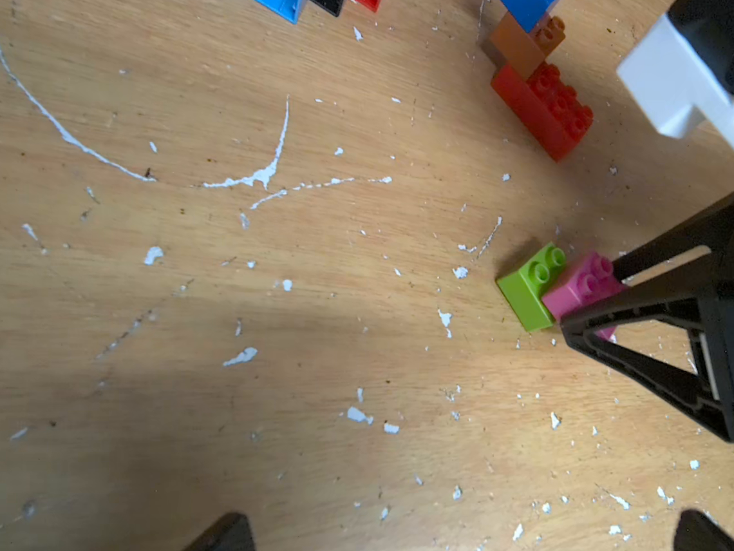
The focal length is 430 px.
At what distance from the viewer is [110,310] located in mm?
166

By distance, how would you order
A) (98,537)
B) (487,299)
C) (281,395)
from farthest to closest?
1. (487,299)
2. (281,395)
3. (98,537)

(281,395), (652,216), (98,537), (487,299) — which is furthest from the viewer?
(652,216)

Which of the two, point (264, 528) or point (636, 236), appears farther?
point (636, 236)

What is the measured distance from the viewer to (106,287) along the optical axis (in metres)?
0.168

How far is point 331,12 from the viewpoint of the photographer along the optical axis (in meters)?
0.237

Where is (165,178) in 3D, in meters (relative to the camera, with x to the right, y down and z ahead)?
(-0.074, -0.034, 0.186)

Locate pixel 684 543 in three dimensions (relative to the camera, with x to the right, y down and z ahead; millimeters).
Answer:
(65, 52, 77)

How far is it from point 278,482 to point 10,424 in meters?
0.079

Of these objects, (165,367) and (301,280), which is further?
(301,280)

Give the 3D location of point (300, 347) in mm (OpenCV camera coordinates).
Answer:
(-24, 27, 181)

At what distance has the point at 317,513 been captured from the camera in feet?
0.541

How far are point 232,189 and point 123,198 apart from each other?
1.44 inches

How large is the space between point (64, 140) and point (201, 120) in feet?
0.149

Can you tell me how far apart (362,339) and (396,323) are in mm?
18

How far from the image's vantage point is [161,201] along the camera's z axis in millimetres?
182

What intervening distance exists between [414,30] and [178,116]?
0.465 feet

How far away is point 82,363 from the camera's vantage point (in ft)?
0.522

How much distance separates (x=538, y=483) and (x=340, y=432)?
10.0 centimetres

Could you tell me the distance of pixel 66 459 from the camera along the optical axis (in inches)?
5.92

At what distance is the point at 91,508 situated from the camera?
0.148 meters

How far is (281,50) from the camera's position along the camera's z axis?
0.724 ft
